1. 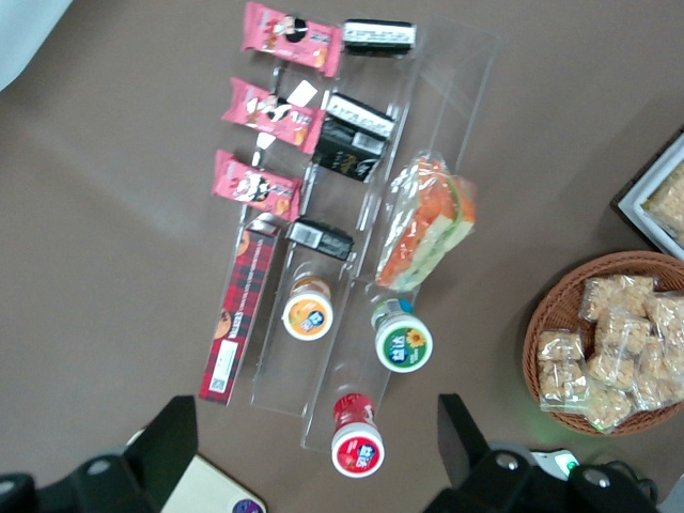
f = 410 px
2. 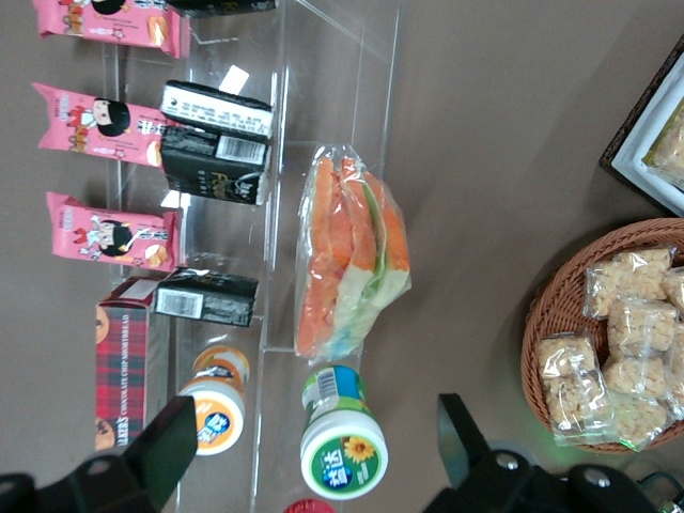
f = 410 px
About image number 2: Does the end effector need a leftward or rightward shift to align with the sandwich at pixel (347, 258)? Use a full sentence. With the gripper as reference, the sandwich at pixel (347, 258) sits to the right.
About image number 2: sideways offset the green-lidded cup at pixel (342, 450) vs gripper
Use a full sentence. The left/right gap between the gripper fingers and the green-lidded cup at pixel (342, 450) measures 7mm right.
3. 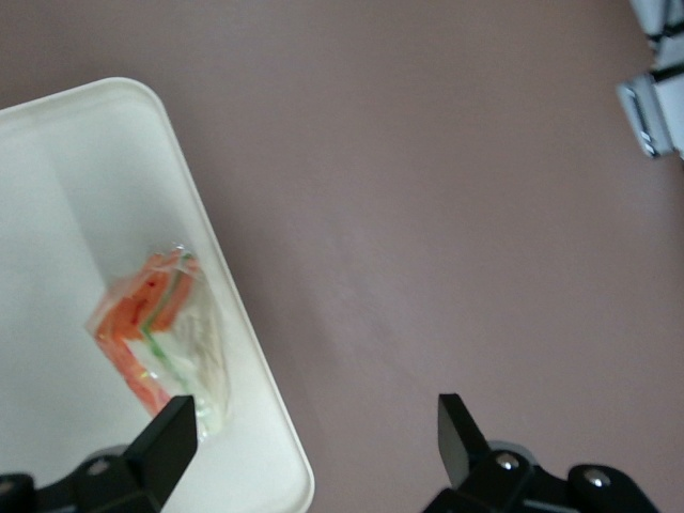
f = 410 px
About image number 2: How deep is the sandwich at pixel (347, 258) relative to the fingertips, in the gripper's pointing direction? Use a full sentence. The remaining forward travel before the fingers are even with the sandwich at pixel (347, 258) is 58mm.
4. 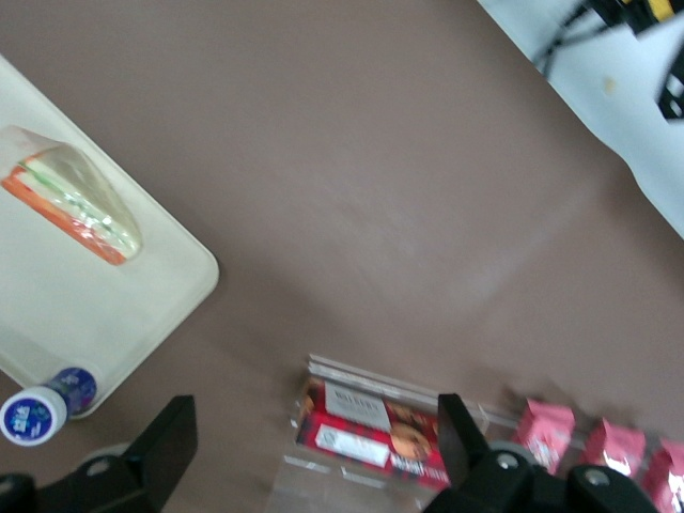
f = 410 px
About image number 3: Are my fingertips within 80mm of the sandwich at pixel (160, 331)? no
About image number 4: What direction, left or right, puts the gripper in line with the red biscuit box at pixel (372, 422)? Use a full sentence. Aligning the TCP with the red biscuit box at pixel (372, 422) requires a shift to the right.
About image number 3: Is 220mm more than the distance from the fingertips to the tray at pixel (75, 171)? no
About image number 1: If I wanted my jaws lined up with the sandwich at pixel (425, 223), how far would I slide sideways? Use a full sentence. Laterally, the sandwich at pixel (425, 223) lies away from the gripper tips by 80mm right.
